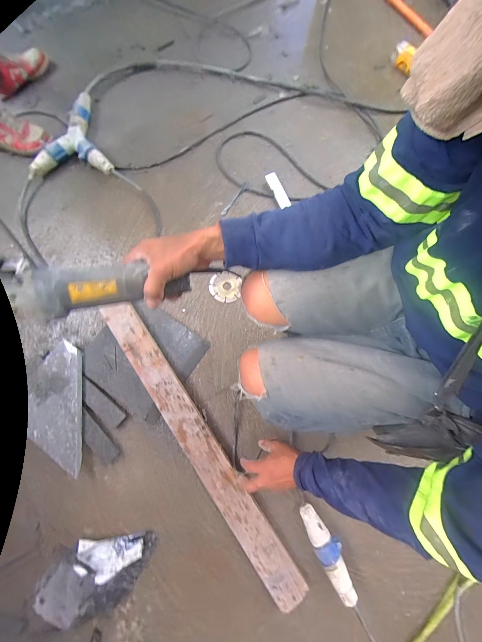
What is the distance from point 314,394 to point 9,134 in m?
1.213

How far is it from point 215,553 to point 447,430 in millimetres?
593

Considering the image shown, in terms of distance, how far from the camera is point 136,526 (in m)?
0.607

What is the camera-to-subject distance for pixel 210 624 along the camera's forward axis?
56.0 cm

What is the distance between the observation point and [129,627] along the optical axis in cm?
56.8

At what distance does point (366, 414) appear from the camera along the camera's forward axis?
388 mm

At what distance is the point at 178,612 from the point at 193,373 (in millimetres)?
539

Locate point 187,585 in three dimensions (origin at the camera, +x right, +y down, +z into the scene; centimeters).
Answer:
(-12.5, 61.9, 57.0)

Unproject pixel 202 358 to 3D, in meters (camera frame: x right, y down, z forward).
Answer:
(-0.109, 0.107, 0.697)

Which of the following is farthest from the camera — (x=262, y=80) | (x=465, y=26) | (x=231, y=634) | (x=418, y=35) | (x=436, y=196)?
(x=418, y=35)

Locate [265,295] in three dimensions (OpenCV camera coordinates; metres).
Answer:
(0.037, -0.039, 0.374)

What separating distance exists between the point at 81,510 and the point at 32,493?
13.3cm

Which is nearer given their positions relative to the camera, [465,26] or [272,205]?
[465,26]

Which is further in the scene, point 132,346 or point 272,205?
point 272,205

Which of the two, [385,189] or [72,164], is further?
[72,164]

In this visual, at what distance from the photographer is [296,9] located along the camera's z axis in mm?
1118

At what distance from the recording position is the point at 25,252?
2.570ft

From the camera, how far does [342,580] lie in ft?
1.778

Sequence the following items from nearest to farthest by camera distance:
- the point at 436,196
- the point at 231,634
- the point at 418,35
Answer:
the point at 436,196, the point at 231,634, the point at 418,35

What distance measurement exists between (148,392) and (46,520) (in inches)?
15.48

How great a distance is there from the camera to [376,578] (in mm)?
584

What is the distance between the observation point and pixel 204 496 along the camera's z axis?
627 millimetres

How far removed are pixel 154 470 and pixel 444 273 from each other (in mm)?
736
